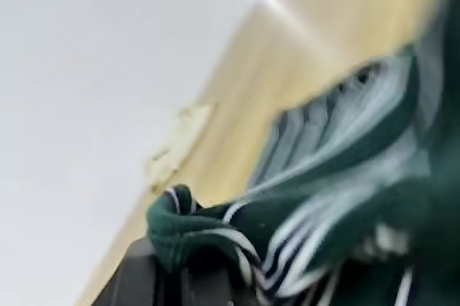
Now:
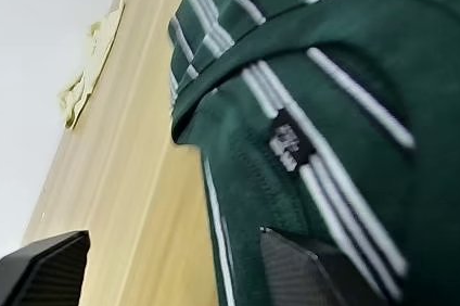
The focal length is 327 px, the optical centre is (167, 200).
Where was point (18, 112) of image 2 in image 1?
[128, 183]
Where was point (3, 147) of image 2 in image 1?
[110, 209]
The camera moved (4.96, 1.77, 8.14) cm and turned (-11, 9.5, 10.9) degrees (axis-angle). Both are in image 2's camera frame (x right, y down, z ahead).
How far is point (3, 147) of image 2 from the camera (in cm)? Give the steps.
Same point in image 1: (110, 209)
Lens distortion: small
With the camera's turn undone = (110, 209) rotated by (11, -9.5, -10.9) degrees = (48, 162)
Disparity in x = 48 - 3 = 45 px
Pixels from centre = 48 - 167 = -119 px
Depth = (focal length * move right - pixels from centre * move ahead) / disparity = (327 * 4.96 - (-119) * 8.14) / 45 = (1621.92 - (-968.66)) / 45 = 2590.58 / 45 = 57.6 cm
